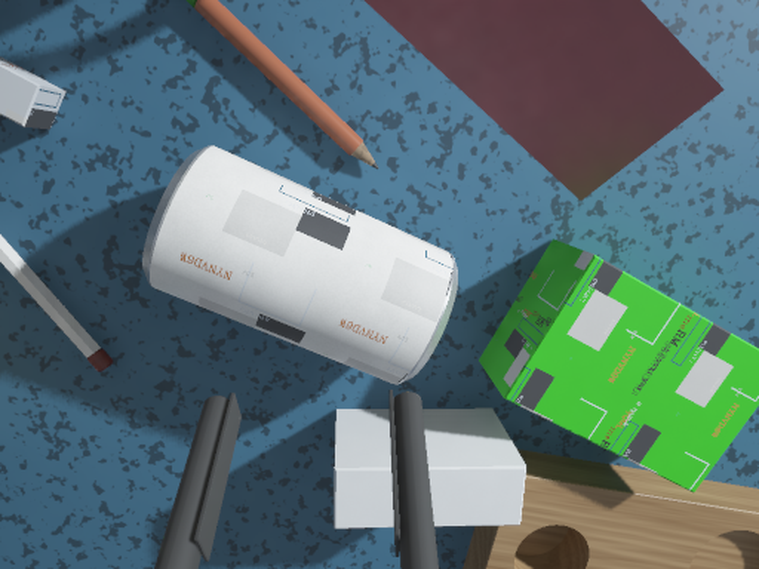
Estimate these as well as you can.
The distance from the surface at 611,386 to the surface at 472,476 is 8 cm.
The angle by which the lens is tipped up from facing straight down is 14°.
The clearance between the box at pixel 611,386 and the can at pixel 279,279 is 4 cm.
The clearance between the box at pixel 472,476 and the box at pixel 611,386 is 2 cm.
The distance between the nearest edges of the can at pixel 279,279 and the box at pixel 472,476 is 3 cm.
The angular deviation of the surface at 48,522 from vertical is 90°.
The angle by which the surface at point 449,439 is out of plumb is 0°.
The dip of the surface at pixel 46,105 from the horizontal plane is 90°.
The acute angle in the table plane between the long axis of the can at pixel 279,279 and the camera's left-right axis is 25°.
